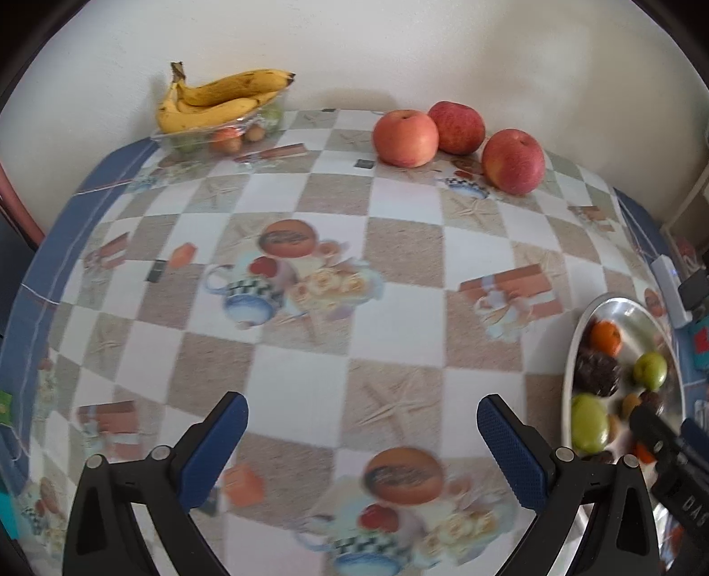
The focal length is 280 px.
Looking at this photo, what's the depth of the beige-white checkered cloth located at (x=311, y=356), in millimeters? 175 mm
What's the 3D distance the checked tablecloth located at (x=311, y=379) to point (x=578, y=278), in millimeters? 256 mm
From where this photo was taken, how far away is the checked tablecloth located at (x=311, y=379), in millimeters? 167 mm
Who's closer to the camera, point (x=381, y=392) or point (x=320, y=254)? Point (x=381, y=392)
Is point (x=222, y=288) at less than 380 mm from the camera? Yes
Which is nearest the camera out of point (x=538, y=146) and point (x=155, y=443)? Point (x=155, y=443)
